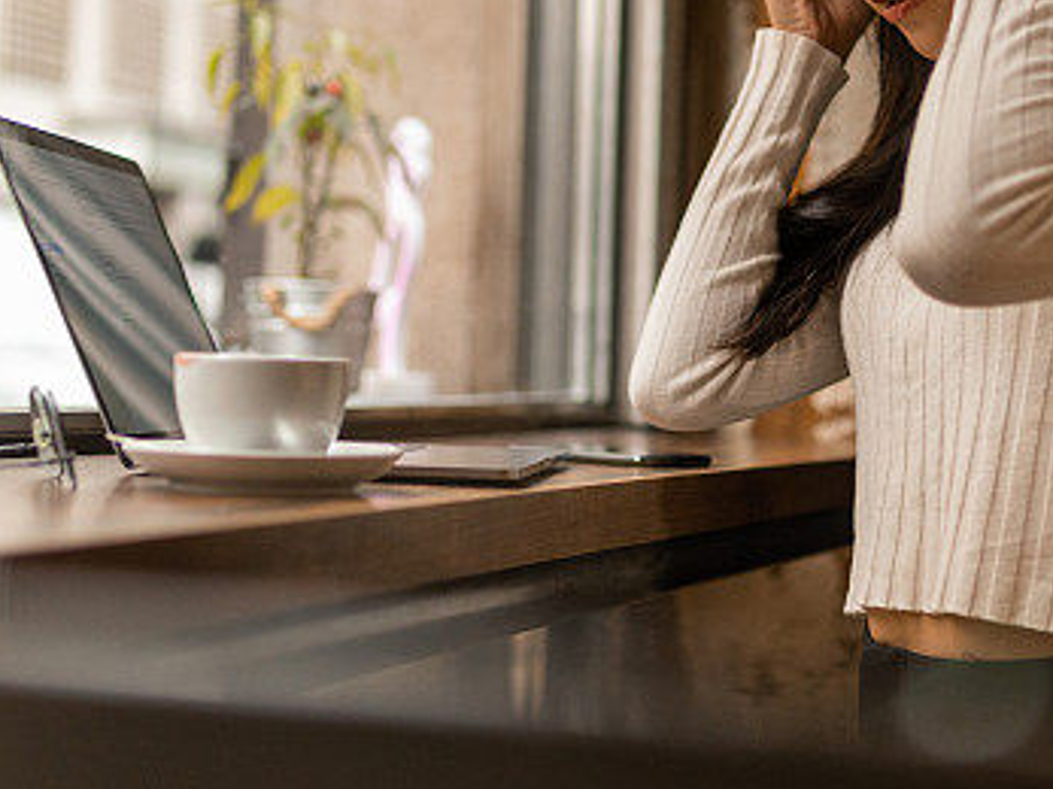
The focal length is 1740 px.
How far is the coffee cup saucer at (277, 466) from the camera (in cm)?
66.4
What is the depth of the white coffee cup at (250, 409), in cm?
72.0
